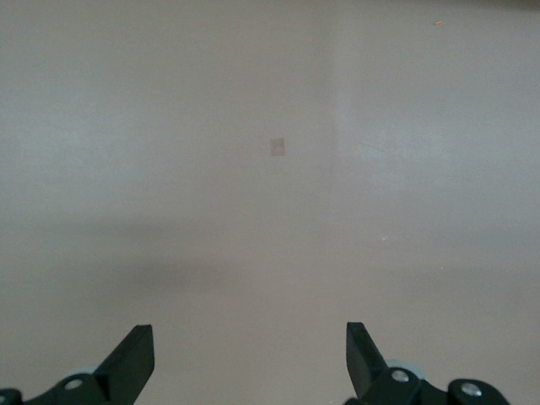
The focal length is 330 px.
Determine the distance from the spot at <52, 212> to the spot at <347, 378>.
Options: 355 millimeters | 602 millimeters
602 millimeters
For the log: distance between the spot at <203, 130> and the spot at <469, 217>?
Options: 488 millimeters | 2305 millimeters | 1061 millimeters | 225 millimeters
488 millimeters
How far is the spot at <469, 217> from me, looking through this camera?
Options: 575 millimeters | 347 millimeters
575 millimeters
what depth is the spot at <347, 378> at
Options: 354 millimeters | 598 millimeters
598 millimeters
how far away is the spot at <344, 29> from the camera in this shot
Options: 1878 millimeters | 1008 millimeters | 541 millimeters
541 millimeters
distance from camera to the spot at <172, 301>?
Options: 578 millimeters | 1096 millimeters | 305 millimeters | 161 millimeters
578 millimeters
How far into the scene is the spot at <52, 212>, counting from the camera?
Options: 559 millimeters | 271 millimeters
559 millimeters
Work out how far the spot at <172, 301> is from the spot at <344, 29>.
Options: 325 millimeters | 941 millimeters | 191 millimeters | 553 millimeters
553 millimeters
